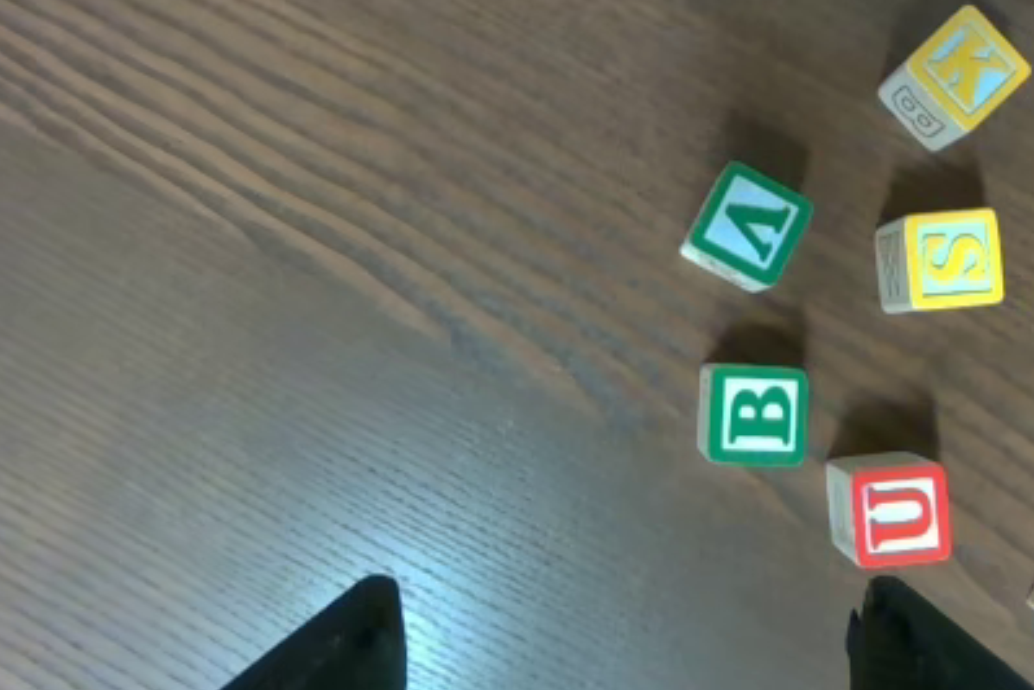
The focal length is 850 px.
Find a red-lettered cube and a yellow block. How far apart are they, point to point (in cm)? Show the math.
Red-lettered cube: pixel (890, 499), depth ≈ 26.1 cm
Yellow block: pixel (970, 68), depth ≈ 26.4 cm
Difference across the image ≈ 13.7 cm
Depth difference = 26.4 - 26.1 = 0.3 cm
Total distance = sqrt(difference across the image^2 + depth difference^2) = sqrt(13.7^2 + 0.3^2) = 13.7 cm
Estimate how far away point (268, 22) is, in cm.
29.0
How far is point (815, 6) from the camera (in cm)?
29.4
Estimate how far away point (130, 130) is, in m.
0.289
